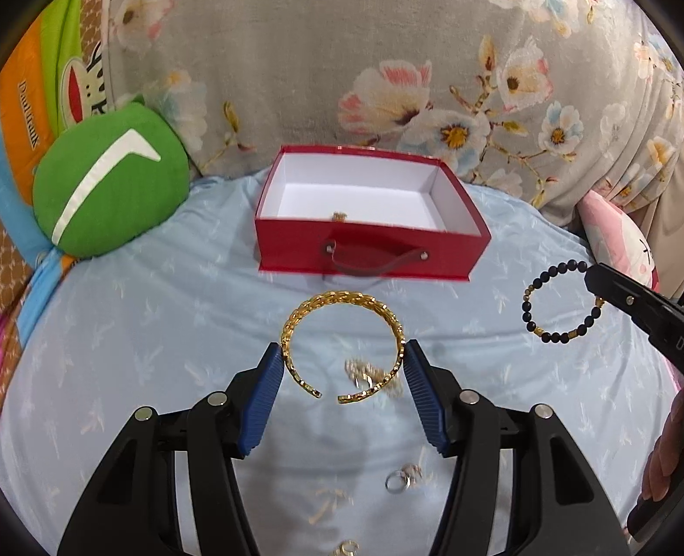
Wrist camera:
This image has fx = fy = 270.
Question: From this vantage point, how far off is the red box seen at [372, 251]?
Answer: 35.0 cm.

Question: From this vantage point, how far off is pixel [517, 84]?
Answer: 36.7 cm.

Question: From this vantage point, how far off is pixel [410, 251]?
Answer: 35.1 cm.

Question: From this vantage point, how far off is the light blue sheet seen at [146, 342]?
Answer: 25.4 cm.

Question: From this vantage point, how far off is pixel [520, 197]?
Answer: 61.2 cm.

